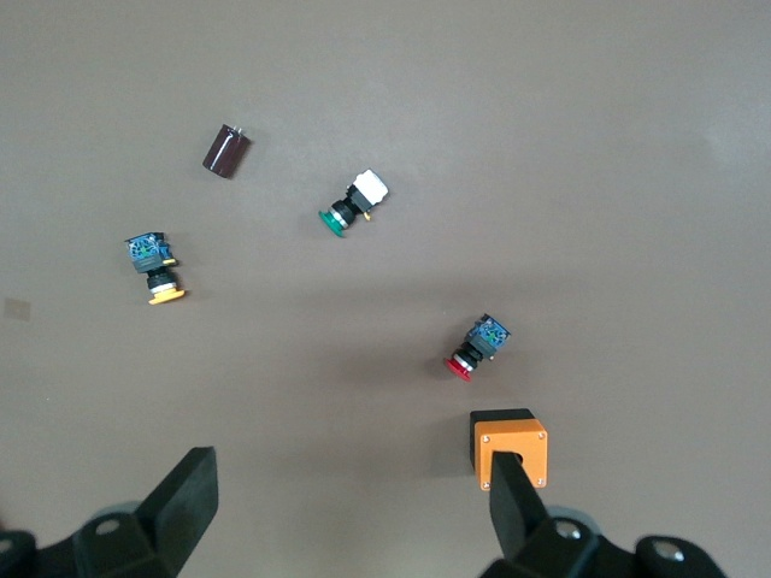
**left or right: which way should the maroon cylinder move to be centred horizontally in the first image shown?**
right

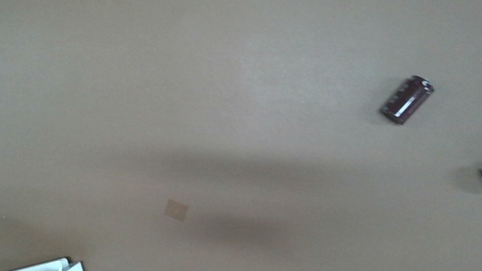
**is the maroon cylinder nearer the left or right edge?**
right

